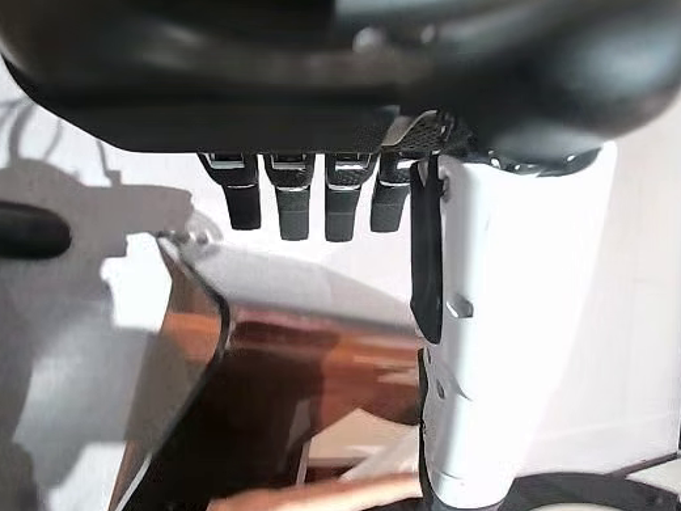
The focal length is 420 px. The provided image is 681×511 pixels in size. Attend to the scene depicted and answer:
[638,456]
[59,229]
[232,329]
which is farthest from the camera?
[638,456]

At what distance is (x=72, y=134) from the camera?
52.1 centimetres

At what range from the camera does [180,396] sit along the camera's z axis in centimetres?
61.5

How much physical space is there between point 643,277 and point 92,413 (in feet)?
4.62

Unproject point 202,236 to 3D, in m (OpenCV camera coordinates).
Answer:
(-0.199, -0.027, 0.612)

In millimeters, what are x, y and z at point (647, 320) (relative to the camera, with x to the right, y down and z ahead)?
(902, 192, 1295)

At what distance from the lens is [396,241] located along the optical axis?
80.2cm

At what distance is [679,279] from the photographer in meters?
1.38

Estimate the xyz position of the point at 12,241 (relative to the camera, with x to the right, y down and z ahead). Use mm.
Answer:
(-371, -15, 472)

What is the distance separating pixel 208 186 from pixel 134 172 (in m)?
0.10

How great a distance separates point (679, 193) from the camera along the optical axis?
135.5 centimetres

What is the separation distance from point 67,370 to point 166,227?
0.23m

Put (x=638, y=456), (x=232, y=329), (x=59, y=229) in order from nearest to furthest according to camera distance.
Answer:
(x=232, y=329)
(x=59, y=229)
(x=638, y=456)

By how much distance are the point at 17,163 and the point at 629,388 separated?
1517 mm

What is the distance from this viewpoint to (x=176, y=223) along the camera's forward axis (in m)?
0.59

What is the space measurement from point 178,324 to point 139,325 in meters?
0.05

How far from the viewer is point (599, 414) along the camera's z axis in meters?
1.19

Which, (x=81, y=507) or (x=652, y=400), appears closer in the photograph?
(x=81, y=507)

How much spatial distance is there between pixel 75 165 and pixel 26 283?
0.514 feet

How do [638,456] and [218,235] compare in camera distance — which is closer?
[218,235]

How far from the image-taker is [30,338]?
0.52 m

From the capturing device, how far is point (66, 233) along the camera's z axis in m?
0.51

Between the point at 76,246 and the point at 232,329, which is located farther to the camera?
the point at 76,246
